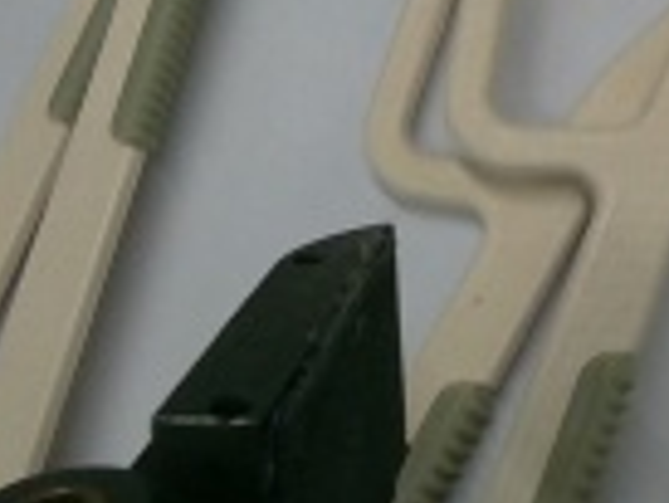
What's the z-distance of point (x=275, y=427) from the camera, in centimeters?
=> 7.0 cm.
Along the viewing direction, how far away is point (x=183, y=368), in centimeters?
=> 15.1 cm.
Depth to point (x=17, y=466), please. Use centimeters.
=> 15.4 cm.
Would you say point (x=70, y=275) lies more than 22 cm from where the camera is? Answer yes or no.
=> No.
Please tell me the depth of point (x=393, y=31) as seen from the camera. Use centimeters.
=> 15.8 cm.
what is distance of point (x=305, y=51) to the camera
Use centimeters.
=> 16.3 cm.
Can you tell if point (x=119, y=188) is more than 20 cm away from the camera? Answer yes or no.
=> No.
How long would a straight line from point (x=183, y=368) to point (x=393, y=31) be, in centimeters?
=> 5.6 cm.
